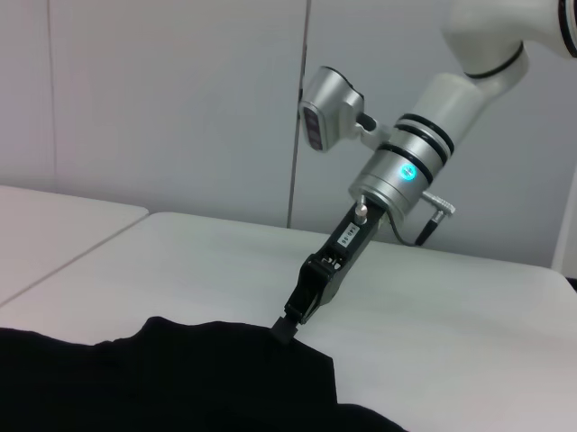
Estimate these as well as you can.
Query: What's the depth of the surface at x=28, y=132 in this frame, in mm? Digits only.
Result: 859
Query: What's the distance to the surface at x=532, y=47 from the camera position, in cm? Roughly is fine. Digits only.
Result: 70
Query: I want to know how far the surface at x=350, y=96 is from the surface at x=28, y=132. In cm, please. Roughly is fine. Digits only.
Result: 59
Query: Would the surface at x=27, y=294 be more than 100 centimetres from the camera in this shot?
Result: nope
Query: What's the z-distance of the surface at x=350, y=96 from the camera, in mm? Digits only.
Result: 479
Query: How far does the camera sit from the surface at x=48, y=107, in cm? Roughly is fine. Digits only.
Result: 84
